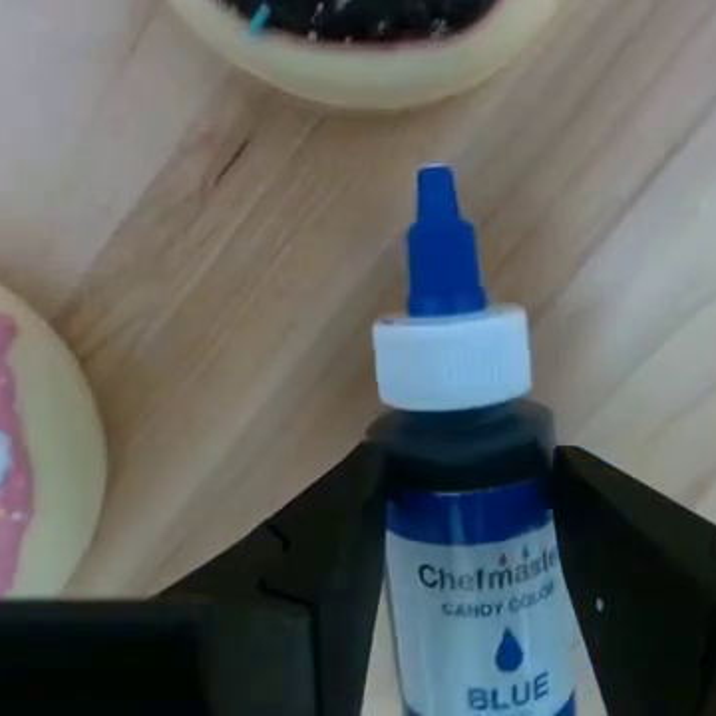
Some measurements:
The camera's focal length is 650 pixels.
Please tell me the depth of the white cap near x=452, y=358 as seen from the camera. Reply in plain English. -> The z-distance from the camera to the white cap near x=452, y=358 is 10.1 centimeters.
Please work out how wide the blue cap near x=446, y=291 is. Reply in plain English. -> The real-world width of the blue cap near x=446, y=291 is close to 1.1 centimeters.
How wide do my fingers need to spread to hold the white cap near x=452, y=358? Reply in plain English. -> For the white cap near x=452, y=358, the width is 1.4 centimeters.
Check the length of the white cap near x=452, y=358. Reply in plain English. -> Along its longest axis, the white cap near x=452, y=358 measures 2.5 centimeters.
